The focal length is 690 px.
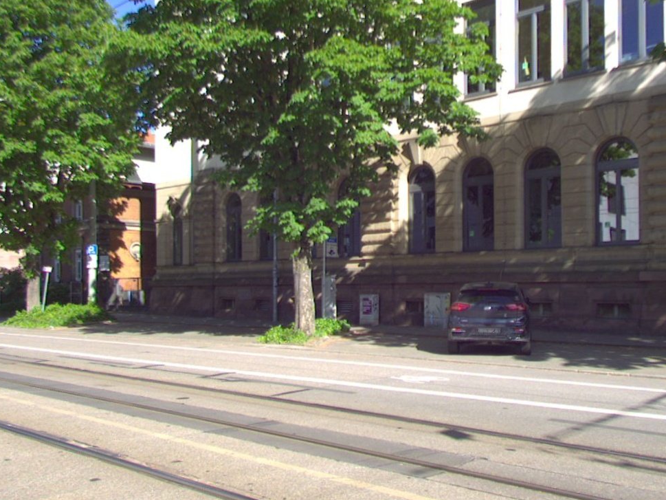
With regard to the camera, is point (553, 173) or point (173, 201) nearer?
point (553, 173)

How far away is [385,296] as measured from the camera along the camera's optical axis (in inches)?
924

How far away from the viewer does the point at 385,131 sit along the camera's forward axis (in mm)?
16742

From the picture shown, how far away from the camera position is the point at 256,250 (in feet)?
94.7

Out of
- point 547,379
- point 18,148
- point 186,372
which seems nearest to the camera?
point 547,379

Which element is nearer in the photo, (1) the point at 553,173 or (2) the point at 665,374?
(2) the point at 665,374

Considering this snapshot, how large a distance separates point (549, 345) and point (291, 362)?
676 cm

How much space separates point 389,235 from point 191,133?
730cm

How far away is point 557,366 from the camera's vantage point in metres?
12.4

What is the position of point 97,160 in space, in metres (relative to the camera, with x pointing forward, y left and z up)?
(27.84, 9.26, 3.43)

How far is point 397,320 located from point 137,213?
22.8 m

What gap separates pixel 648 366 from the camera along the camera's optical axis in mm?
12244

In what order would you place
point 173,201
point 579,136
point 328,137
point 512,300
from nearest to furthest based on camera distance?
point 512,300
point 328,137
point 579,136
point 173,201

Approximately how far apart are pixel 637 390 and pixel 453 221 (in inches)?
511

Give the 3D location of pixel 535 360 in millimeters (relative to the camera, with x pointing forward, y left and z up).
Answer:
(13319, -4012, -2130)

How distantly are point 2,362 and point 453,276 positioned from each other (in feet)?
42.7

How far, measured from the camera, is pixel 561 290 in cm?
1921

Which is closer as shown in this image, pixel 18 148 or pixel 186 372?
pixel 186 372

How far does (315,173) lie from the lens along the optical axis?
694 inches

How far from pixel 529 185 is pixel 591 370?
10.4 metres

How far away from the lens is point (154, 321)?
30580 mm

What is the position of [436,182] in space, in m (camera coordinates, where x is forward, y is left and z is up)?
(22.52, -3.43, 2.16)

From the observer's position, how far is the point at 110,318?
31141 mm
